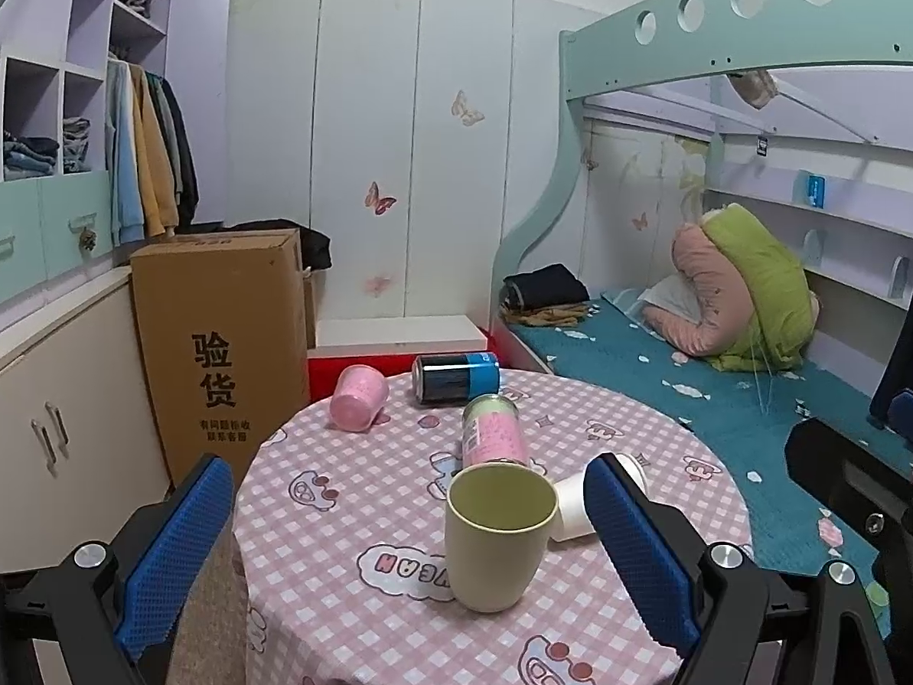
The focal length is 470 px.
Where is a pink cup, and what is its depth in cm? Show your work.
Location: (362, 389)
Edge pixels: (347, 430), (370, 367)
Size in the image = sqrt((370 - 347)^2 + (430 - 367)^2) = 67 px
Physical size ≈ 8.6 cm
Depth = focal length * physical size / size in the image = 470 * 8.6 / 67 = 60.3 cm
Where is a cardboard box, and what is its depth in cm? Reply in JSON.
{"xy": [217, 302], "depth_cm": 113.4}
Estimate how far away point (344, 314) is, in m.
1.948
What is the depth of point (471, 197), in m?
1.871
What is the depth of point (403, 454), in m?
0.532
